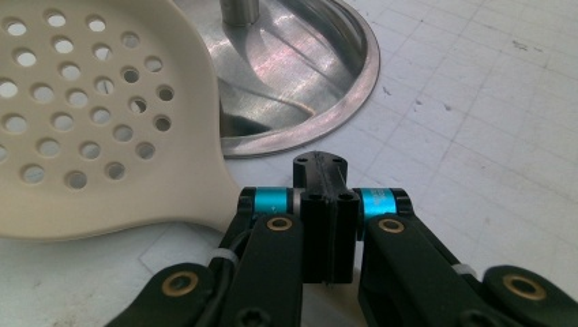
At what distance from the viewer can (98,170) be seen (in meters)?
0.111

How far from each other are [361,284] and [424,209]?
5.6 centimetres

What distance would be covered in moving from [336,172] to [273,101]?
67 millimetres

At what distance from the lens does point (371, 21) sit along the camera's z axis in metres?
0.182

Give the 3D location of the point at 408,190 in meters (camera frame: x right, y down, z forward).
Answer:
(0.048, 0.011, 0.120)

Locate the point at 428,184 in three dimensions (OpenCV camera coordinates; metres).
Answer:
(0.057, 0.009, 0.121)

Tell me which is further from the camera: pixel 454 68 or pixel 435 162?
pixel 454 68

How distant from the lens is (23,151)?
4.01 inches

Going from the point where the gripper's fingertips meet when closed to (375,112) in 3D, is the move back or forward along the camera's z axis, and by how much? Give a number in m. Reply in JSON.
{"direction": "forward", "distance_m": 0.029}

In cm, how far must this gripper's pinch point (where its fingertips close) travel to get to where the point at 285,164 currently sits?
1.8

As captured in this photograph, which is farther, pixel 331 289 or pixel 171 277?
pixel 331 289

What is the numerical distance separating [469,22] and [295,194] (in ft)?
0.585

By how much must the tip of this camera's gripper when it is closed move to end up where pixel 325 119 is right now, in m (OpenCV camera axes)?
(0.007, -0.028, 0.023)

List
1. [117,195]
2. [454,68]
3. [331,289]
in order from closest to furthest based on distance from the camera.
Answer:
[331,289], [117,195], [454,68]

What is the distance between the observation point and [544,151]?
0.131 m

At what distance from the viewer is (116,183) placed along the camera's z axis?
112mm

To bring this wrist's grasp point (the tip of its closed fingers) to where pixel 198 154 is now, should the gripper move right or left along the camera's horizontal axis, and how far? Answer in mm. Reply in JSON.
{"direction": "left", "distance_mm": 46}

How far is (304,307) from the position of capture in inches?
3.38

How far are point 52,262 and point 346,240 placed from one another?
4.08 inches

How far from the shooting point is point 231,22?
0.484 ft

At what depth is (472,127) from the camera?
138mm

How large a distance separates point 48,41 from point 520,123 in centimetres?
20.1

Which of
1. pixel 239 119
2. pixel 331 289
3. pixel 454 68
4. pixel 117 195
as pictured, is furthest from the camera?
pixel 454 68

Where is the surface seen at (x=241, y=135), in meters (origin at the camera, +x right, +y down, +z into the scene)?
(-0.021, -0.012, 0.131)

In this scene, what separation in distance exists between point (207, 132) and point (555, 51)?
198 millimetres

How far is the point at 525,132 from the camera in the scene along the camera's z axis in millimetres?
136

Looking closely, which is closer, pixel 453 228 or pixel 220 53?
pixel 453 228
